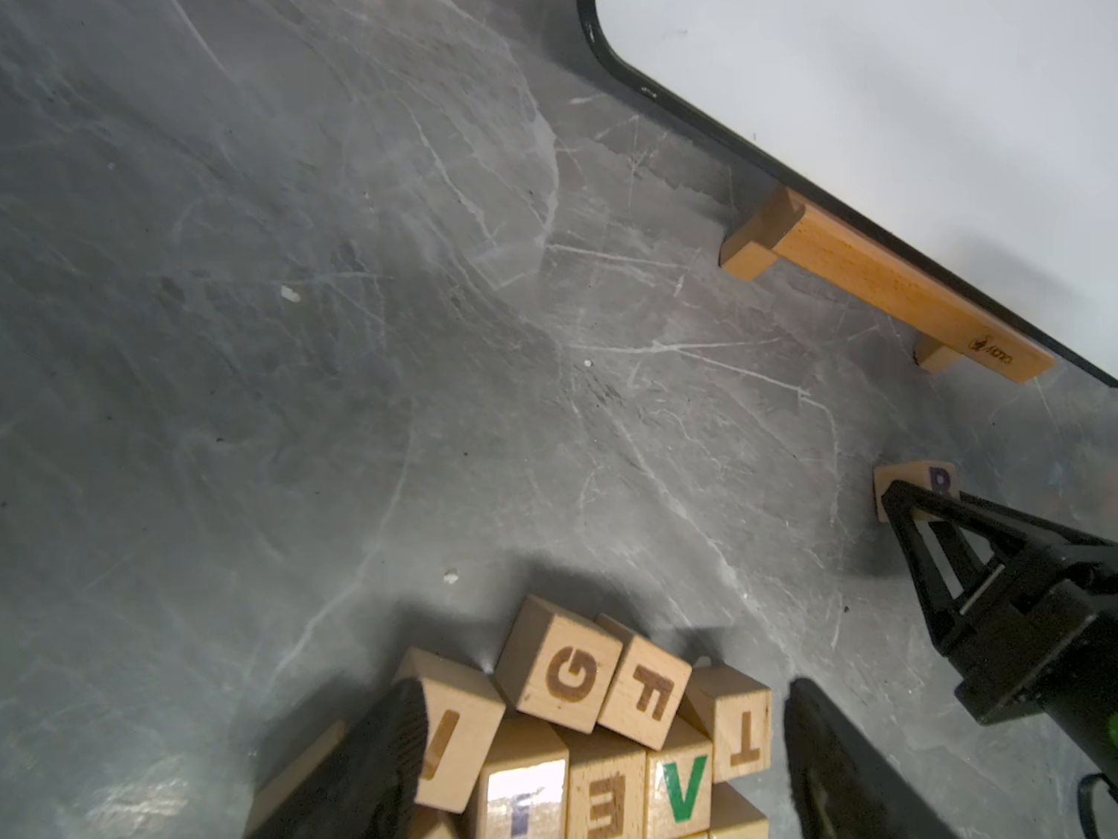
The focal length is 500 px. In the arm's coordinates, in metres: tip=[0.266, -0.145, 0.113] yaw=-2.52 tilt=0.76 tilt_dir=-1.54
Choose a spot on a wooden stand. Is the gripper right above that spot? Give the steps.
Wooden stand: pixel (794, 229)
Where the gripper would land: (486, 604)
Error right in the image: about 0.099 m
Error up in the image: about 0.132 m
Image right, in the arm's axes = (cos(yaw), sin(yaw)) = (cos(-2.52), sin(-2.52)) = (-0.813, -0.582)
Image up, in the arm's axes = (-sin(yaw), cos(yaw)) = (0.582, -0.813)
Move = error right * image right + error up * image up = 0.099 * (-0.813, -0.582) + 0.132 * (0.582, -0.813) = (-0.004, -0.165) m
New position = tip + move = (0.266, -0.145) + (-0.004, -0.165) = (0.262, -0.310) m
Length of the move = sqrt((-0.004)^2 + (-0.165)^2) = 0.165 m
Lined up (within 0.02 m)? 0.165 >= 0.02, so no
